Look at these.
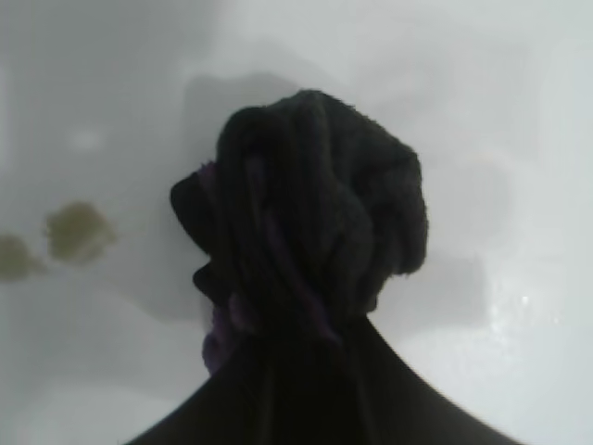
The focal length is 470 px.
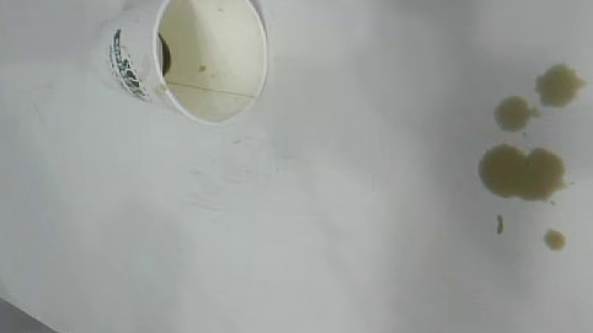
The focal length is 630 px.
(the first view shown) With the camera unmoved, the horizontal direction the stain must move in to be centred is right.
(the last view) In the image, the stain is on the right.
